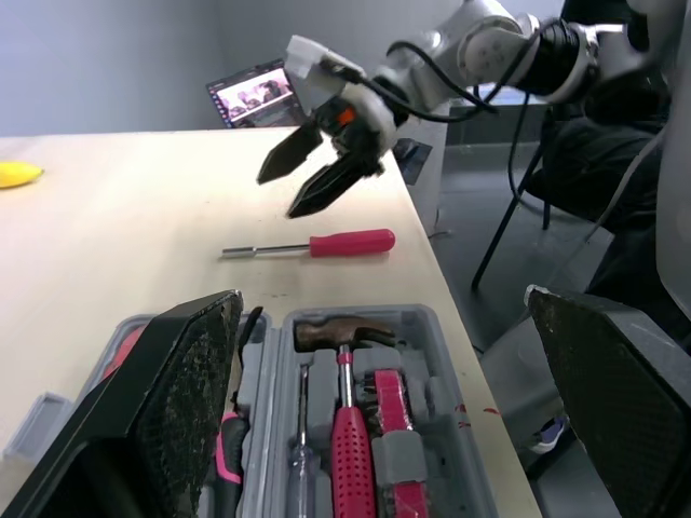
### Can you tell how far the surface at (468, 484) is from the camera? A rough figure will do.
Approximately 23 centimeters

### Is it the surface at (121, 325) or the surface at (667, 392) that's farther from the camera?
The surface at (121, 325)

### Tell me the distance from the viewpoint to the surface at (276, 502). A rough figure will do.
Approximately 22 centimeters

